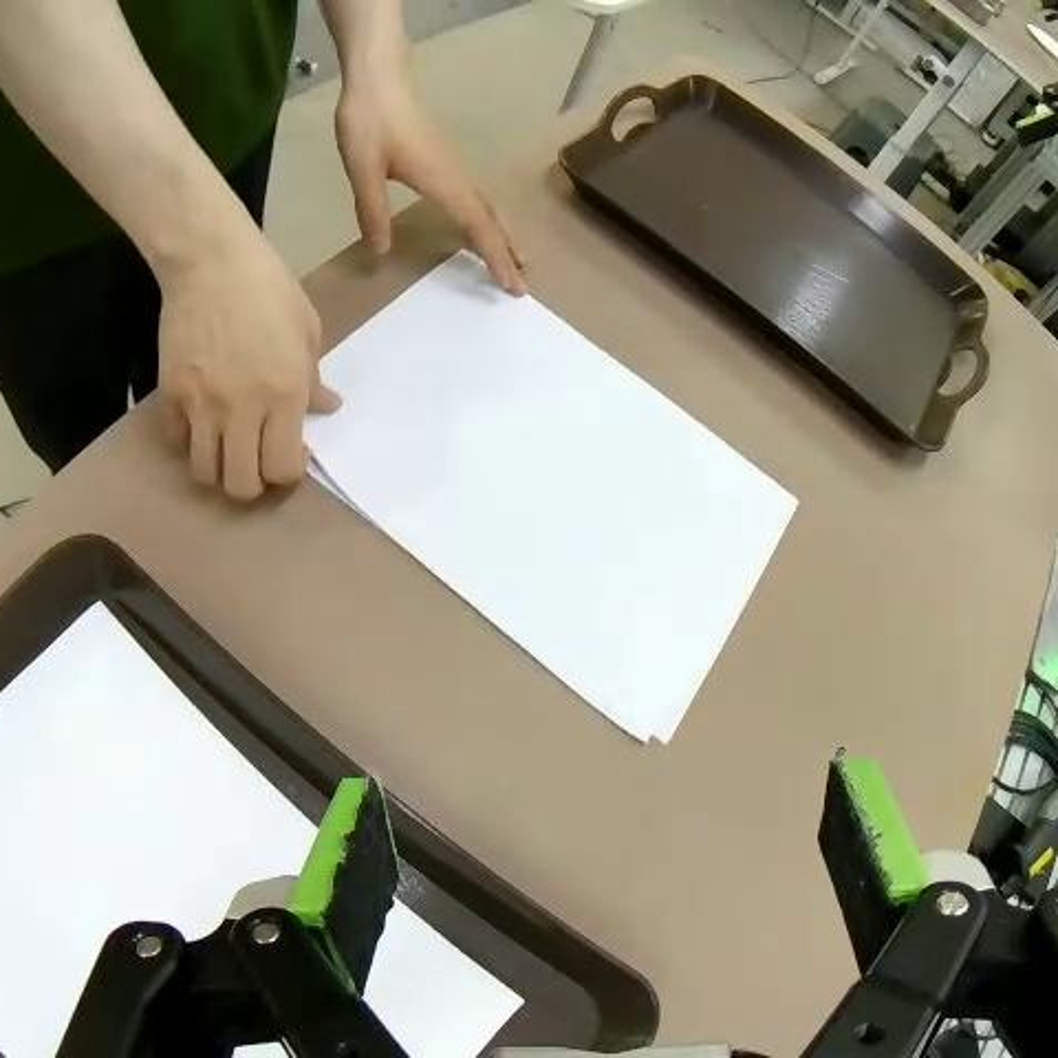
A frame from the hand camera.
Physically, the sheet at <589, 516> is about 11.9 inches in length.
In this image, the depth of the dark tray at <583, 1001> is roughly 14.2 inches.
